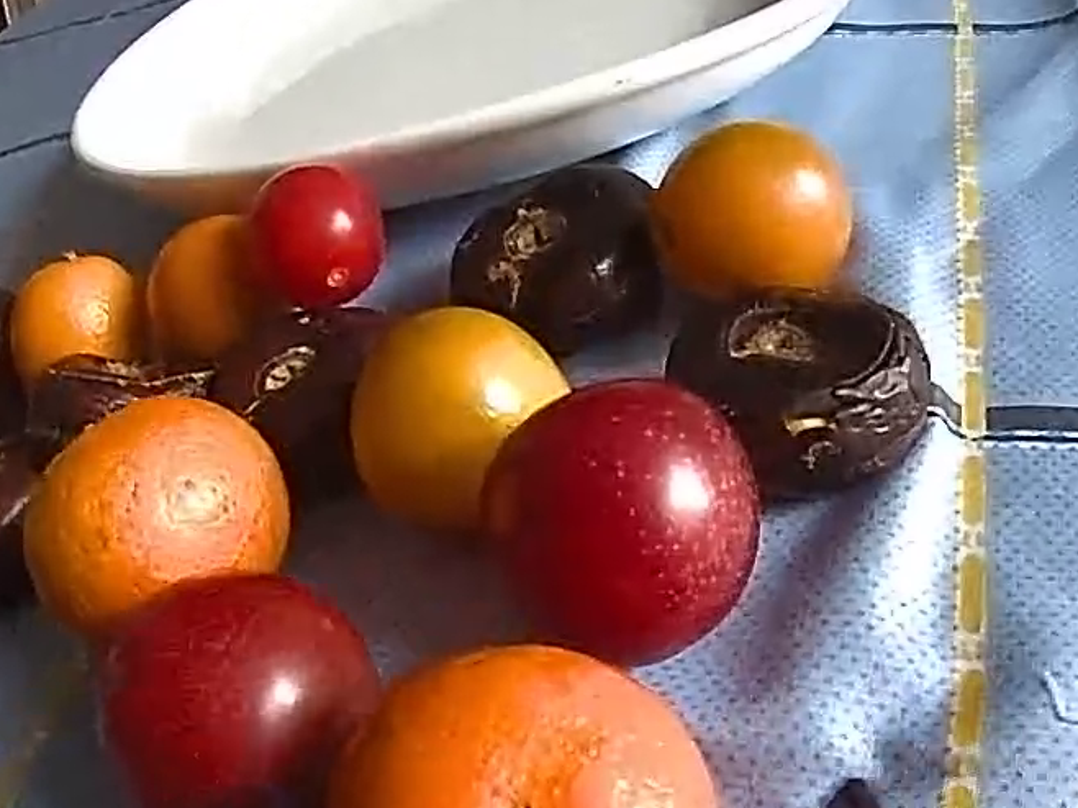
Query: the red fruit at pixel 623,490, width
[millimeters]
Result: Approximately 35 mm.
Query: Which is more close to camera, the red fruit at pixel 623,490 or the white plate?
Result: The red fruit.
